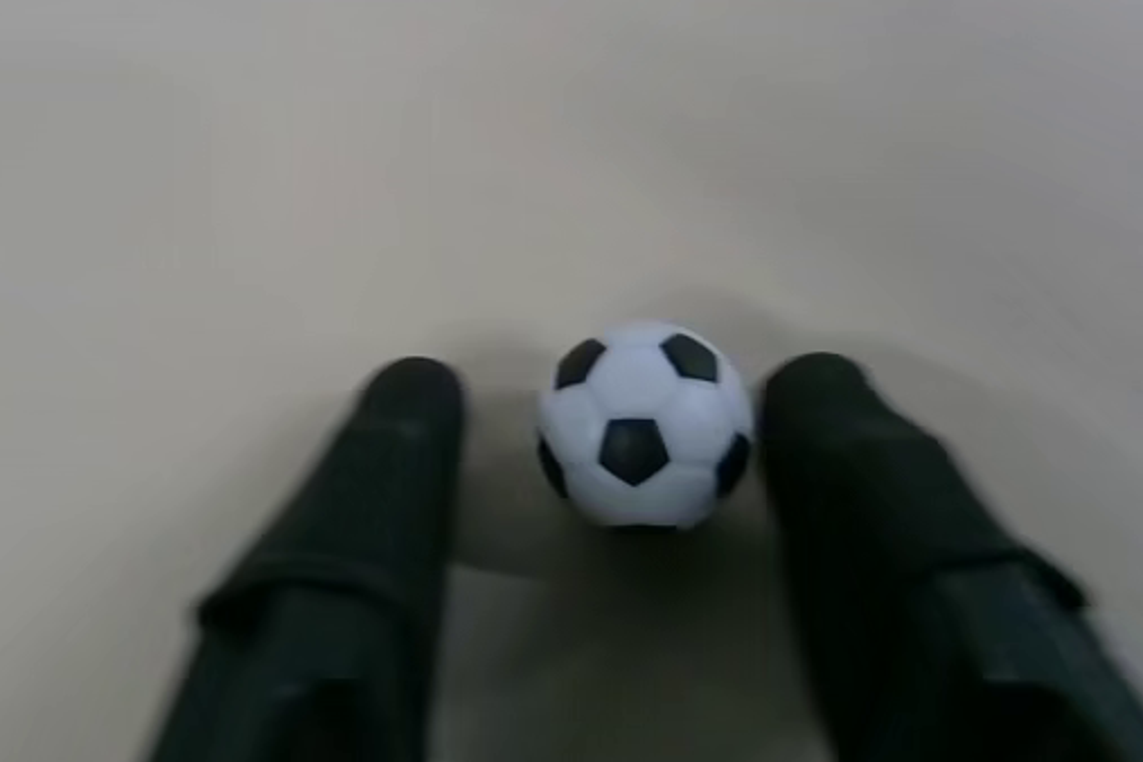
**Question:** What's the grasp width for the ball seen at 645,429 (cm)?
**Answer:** Approx. 2.3 cm

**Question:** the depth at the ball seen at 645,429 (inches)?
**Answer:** Approx. 3.5 in

